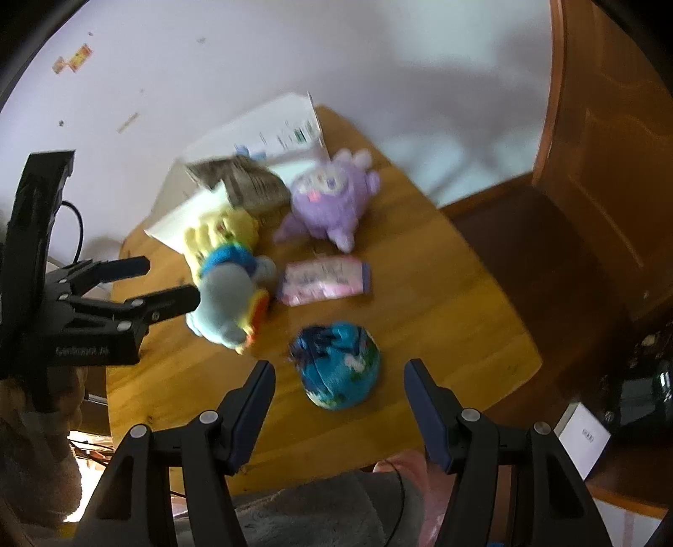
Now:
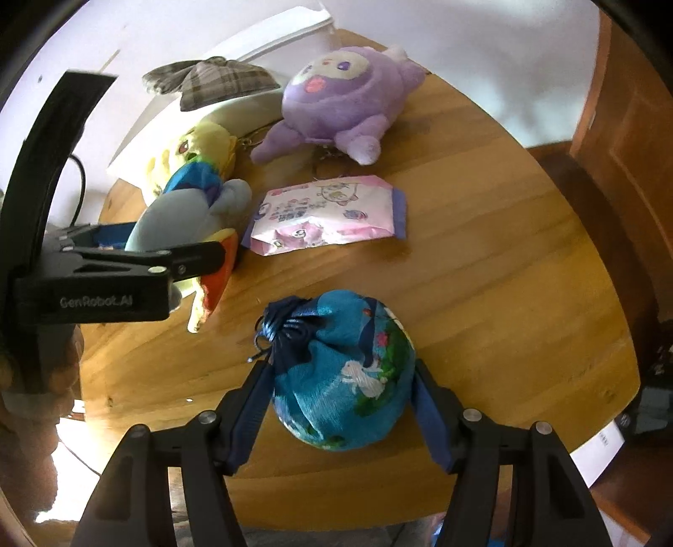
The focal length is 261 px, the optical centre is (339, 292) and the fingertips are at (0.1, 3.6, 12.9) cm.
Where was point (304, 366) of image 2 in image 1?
[323, 358]
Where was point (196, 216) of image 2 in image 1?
[243, 284]
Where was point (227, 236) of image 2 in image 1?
[265, 293]
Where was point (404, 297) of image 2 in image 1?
[371, 324]
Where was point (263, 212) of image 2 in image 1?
[287, 278]
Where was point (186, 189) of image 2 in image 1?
[231, 264]
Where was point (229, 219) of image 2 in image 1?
[263, 283]
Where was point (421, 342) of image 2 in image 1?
[382, 347]
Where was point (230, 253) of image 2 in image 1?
[264, 304]
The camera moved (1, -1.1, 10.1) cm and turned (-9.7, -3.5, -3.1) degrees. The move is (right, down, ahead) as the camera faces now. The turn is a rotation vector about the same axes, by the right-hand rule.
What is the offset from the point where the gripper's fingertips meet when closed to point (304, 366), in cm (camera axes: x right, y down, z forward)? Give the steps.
Match in image 1: (323, 358)
Lens distortion: small
Corrected for the turn = (323, 358) rotated by (9.7, 3.5, 3.1) degrees = (337, 312)
Shift in y = 312 - 366 = -54 px
Pixels from centre = 312 - 292 = 20 px
Depth = (focal length * move down - pixels from centre * move ahead) / shift = (261 * (-1.1) - 20 * 10.1) / (-54) = (-287.1 - 202) / (-54) = -489.1 / (-54) = 9.1 cm
Right of the camera: about -1.3 cm
Down from the camera: about 2.7 cm
Offset = (right, down, depth) - fingertips = (-1.3, 2.7, 9.1) - (0.1, 3.6, 12.9) = (-1.4, -0.9, -3.8) cm
Between the fingers? no
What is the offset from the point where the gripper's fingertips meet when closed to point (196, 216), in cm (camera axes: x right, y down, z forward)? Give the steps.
Match in image 1: (243, 284)
Lens distortion: too large to triangulate
Depth: about 13.5 cm
Right of the camera: about -8.6 cm
Down from the camera: about -4.6 cm
Offset = (right, down, depth) - fingertips = (-8.6, -4.6, 13.5) - (0.1, 3.6, 12.9) = (-8.7, -8.2, 0.6) cm
Between the fingers? no
